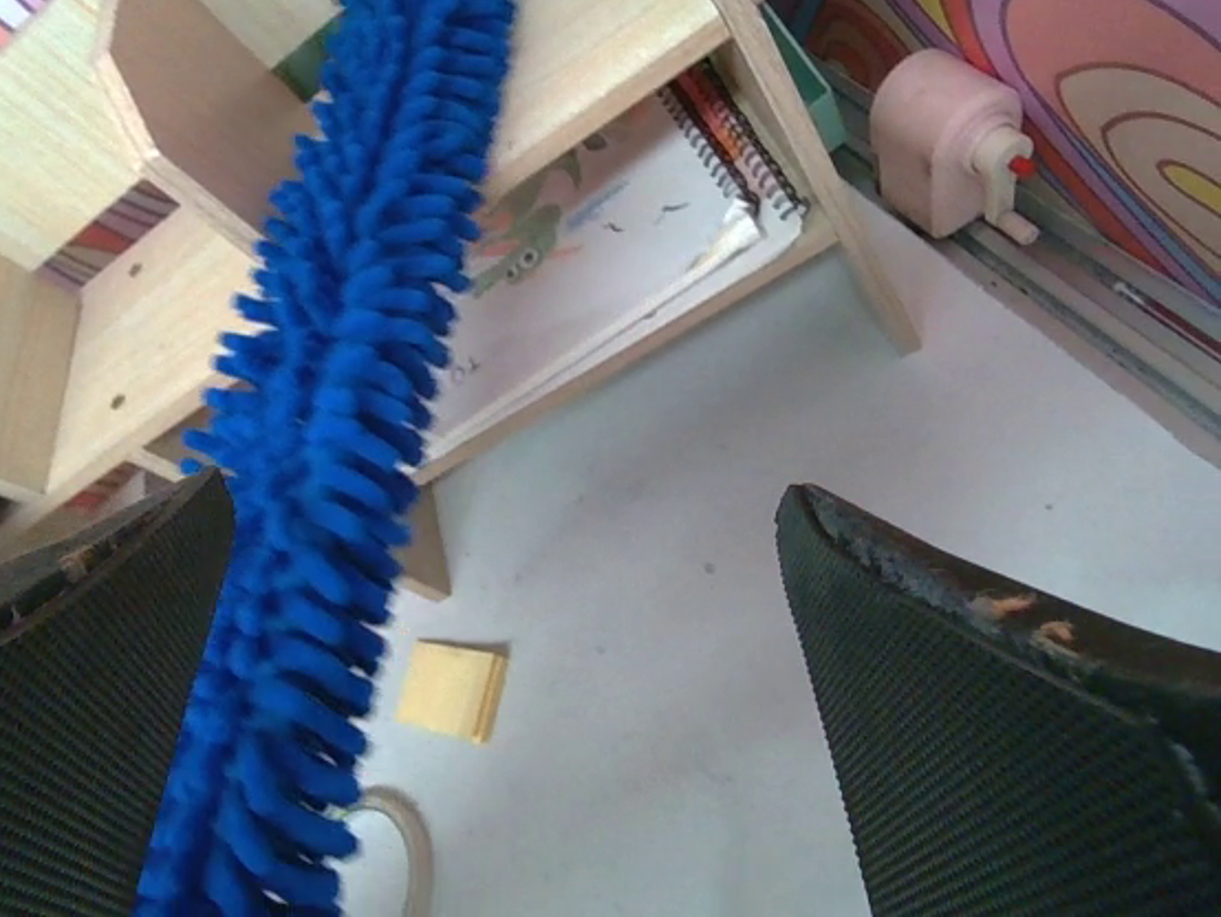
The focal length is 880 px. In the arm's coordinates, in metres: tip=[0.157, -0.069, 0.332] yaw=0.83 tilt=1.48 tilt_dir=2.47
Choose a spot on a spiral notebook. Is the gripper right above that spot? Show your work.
Spiral notebook: at (671, 201)
Going straight down, the gripper lands at: (930, 786)
Offset right in the image ≈ -0.031 m
Offset up in the image ≈ 0.244 m
Image right, in the arm's axes = (cos(yaw), sin(yaw)) = (cos(0.83), sin(0.83)) = (0.675, 0.738)
Image up, in the arm's axes = (-sin(yaw), cos(yaw)) = (-0.738, 0.675)
Move = offset right × image right + offset up × image up = -0.031 × (0.675, 0.738) + 0.244 × (-0.738, 0.675) = (-0.201, 0.142) m
Goal = tip + move = (0.157, -0.069) + (-0.201, 0.142) = (-0.044, 0.073) m
Length of the move = √((-0.201)² + 0.142²) = 0.246 m
Lined up (within 0.02 m)? 0.246 ≥ 0.02, so no
